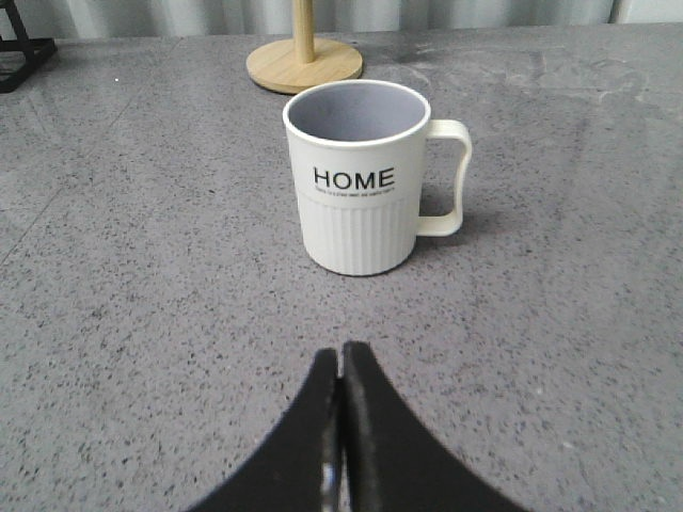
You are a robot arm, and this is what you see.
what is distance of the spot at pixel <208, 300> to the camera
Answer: 31.7 cm
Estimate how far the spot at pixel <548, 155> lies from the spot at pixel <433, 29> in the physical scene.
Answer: 32.1 cm
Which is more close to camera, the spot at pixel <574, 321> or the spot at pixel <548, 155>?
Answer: the spot at pixel <574, 321>
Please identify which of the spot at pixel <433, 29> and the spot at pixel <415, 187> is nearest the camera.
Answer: the spot at pixel <415, 187>
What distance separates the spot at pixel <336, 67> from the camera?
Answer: 55.8 cm
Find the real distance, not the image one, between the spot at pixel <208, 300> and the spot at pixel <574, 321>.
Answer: 21.1 cm
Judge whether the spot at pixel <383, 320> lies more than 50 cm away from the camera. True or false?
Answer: false
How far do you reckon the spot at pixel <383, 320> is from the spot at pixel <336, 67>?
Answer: 34.6 cm
